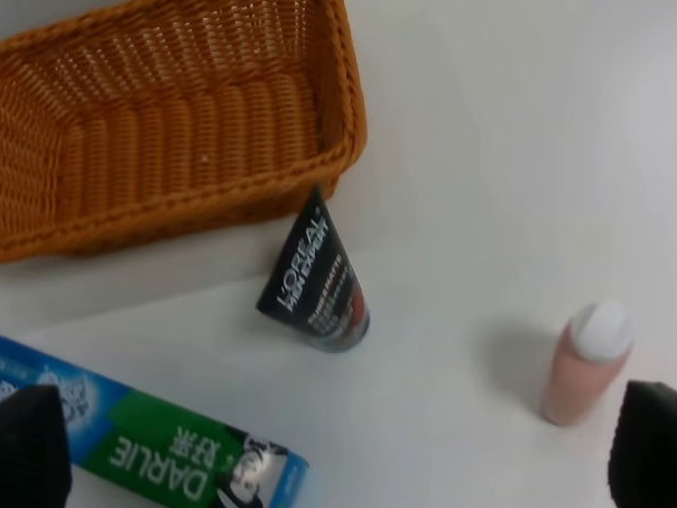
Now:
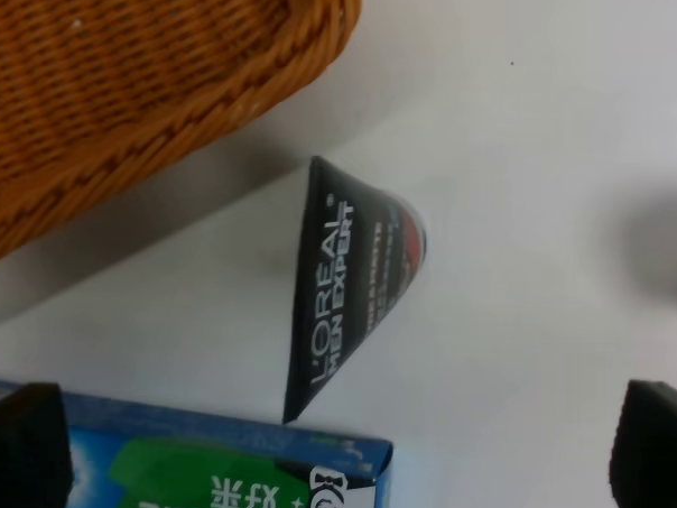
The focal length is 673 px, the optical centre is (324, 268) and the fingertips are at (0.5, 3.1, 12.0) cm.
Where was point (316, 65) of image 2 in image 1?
[330, 172]
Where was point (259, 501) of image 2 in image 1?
[204, 452]
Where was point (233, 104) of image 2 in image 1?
[282, 180]
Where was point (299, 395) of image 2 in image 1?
[269, 302]
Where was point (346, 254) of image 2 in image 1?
[317, 250]
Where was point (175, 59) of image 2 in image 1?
[251, 170]
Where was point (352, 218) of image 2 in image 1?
[326, 233]
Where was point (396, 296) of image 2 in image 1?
[338, 322]
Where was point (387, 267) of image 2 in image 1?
[338, 290]
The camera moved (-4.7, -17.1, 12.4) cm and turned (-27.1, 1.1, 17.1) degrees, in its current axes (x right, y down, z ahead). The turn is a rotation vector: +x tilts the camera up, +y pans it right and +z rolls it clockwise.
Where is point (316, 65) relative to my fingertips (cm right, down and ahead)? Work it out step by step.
Match in image 1: (330, 172)
Lens distortion: small
With the camera's turn undone = (330, 172) rotated by (27.1, -1.1, -17.1) degrees = (228, -196)
Parallax in y = -196 - 65 = -261 px
Pixels from centre = -196 - 268 = -464 px
Depth = (focal length * move down - pixels from centre * move ahead) / parallax = (673 * (-17.1) - (-464) * 12.4) / (-261) = (-11508.3 - (-5753.6)) / (-261) = -5754.7 / (-261) = 22.0 cm
Right of the camera = (x - centre x) * depth / focal length = (316 - 324) * 22.0 / 673 = -0.3 cm
Down from the camera = (y - centre y) * depth / focal length = (65 - 268) * 22.0 / 673 = -6.6 cm
From the fingertips = (right, down, depth) - fingertips = (-0.3, -6.6, 22.0) - (0.5, 3.1, 12.0) = (-0.8, -9.7, 10.0) cm
Would closing now pinch that exact spot? no
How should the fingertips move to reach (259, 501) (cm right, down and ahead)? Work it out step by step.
Match in image 1: (204, 452)
Lens distortion: small
With the camera's turn undone = (204, 452) rotated by (27.1, -1.1, -17.1) degrees = (205, 161)
Parallax in y = 161 - 501 = -340 px
Pixels from centre = 161 - 268 = -107 px
Depth = (focal length * move down - pixels from centre * move ahead) / parallax = (673 * (-17.1) - (-107) * 12.4) / (-340) = (-11508.3 - (-1326.8)) / (-340) = -10181.5 / (-340) = 29.9 cm
Right of the camera = (x - centre x) * depth / focal length = (259 - 324) * 29.9 / 673 = -2.9 cm
Down from the camera = (y - centre y) * depth / focal length = (501 - 268) * 29.9 / 673 = 10.4 cm
From the fingertips = (right, down, depth) - fingertips = (-2.9, 10.4, 29.9) - (0.5, 3.1, 12.0) = (-3.4, 7.3, 17.9) cm
Would closing now pinch that exact spot? no
